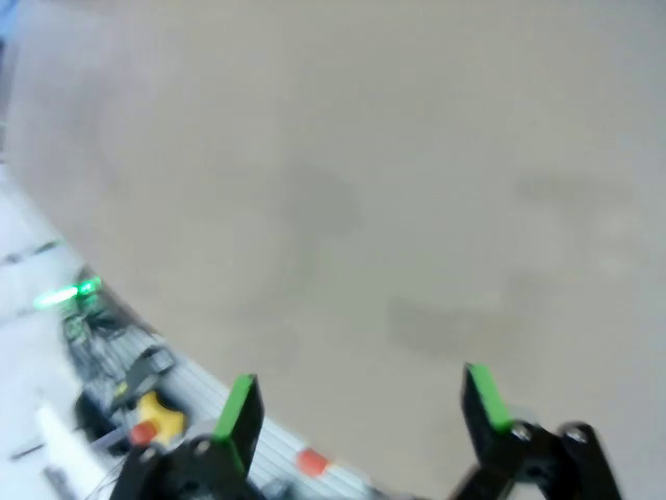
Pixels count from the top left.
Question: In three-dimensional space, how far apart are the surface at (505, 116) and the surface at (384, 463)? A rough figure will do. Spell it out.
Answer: eleven inches

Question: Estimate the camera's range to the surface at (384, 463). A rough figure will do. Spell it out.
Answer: twelve inches

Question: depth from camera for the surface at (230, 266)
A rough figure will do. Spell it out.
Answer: twelve inches

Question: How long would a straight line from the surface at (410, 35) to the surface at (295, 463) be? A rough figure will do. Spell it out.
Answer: twenty-one inches

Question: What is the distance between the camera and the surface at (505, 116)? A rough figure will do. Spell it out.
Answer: eight inches

